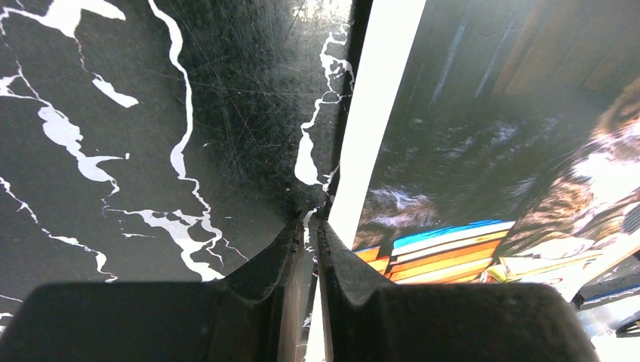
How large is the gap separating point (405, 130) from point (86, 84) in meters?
0.101

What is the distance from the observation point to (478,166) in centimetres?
15.0

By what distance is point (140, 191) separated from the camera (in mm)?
112

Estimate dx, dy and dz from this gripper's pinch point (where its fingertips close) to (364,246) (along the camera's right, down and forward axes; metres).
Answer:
(0.030, 0.017, 0.029)

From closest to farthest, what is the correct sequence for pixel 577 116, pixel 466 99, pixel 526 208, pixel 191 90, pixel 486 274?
pixel 191 90 → pixel 466 99 → pixel 577 116 → pixel 526 208 → pixel 486 274

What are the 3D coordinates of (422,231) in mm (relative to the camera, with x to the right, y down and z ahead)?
(60, 26, 181)

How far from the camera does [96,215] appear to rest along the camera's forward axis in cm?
11.5

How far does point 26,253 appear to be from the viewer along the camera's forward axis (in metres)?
0.120

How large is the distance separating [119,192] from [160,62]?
51 millimetres

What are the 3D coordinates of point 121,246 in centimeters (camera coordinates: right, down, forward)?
(-7.8, 2.5, 13.0)

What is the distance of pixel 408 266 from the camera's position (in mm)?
211

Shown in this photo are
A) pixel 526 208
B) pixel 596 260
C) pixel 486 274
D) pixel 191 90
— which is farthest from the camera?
pixel 596 260

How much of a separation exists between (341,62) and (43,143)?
8.8 centimetres

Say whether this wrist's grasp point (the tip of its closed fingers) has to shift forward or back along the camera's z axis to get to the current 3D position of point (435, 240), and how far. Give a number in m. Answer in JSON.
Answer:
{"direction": "forward", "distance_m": 0.045}

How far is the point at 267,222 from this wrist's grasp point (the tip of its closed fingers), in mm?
19

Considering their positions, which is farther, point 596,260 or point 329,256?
point 596,260

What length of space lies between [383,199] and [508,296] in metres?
0.118

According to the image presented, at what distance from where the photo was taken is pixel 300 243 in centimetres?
15.1

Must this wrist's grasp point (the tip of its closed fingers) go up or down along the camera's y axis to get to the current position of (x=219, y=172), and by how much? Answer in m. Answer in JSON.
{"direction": "up", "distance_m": 0.022}

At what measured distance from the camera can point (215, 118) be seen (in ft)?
0.324

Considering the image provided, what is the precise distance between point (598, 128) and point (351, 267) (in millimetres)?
148

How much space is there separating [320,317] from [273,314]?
0.189 meters

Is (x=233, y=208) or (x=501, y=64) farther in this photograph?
(x=233, y=208)

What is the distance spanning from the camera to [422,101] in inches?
4.47

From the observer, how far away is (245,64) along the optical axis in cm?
8.9

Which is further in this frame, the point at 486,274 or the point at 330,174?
the point at 486,274

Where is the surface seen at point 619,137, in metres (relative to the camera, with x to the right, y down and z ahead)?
(0.153, -0.023, 0.161)
